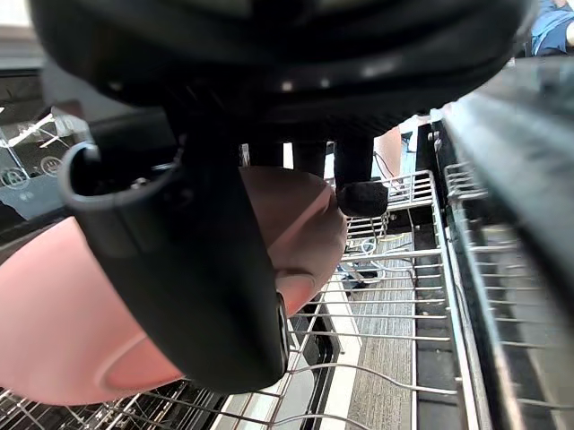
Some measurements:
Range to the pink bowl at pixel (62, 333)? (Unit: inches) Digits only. 3.3
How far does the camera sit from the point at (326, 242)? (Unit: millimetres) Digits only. 121
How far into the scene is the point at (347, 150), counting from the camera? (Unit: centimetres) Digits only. 11.4
